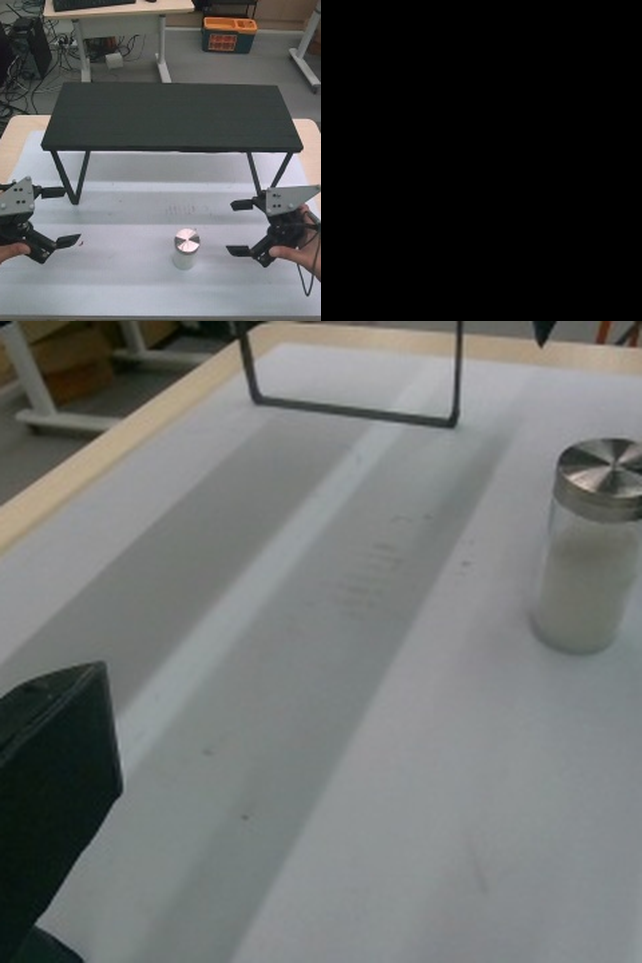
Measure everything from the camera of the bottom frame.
Operator: What does the jar at 598,546 measure lengthwise? Roughly is fine.
Robot: Around 92 mm
Operator: Planning a pinch grasp on the jar at 598,546: how wide is it? Roughly is fine.
Robot: Around 37 mm
Operator: What's the z-distance of the jar at 598,546 from the camera? Roughly is fine.
Robot: Around 230 mm
